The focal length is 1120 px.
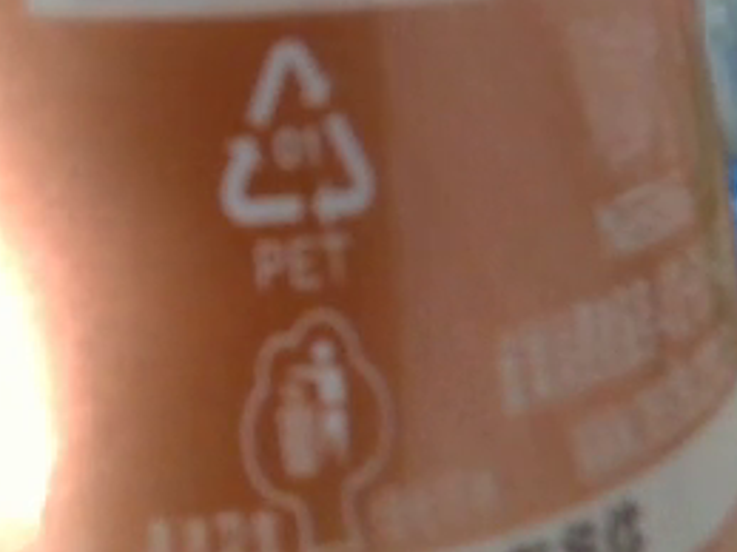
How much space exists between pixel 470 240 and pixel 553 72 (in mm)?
10

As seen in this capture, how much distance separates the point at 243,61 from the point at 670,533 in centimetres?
3.1

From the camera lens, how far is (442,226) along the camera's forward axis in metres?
0.053

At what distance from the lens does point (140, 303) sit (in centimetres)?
4.8

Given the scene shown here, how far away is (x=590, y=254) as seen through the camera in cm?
5.7

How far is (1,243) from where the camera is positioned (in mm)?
47

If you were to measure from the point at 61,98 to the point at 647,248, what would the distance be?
0.031 meters

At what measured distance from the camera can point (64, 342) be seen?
0.154ft

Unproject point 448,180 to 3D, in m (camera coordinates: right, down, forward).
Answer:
(0.004, -0.004, 0.053)

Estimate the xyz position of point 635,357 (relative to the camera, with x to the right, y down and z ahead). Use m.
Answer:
(0.013, 0.004, 0.059)

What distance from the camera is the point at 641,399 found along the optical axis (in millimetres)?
58

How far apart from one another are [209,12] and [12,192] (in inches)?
0.47

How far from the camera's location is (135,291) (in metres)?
0.048

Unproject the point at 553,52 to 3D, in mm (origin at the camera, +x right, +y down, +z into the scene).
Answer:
(9, -11, 57)

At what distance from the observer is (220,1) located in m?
0.050

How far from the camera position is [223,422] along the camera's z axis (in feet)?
0.156
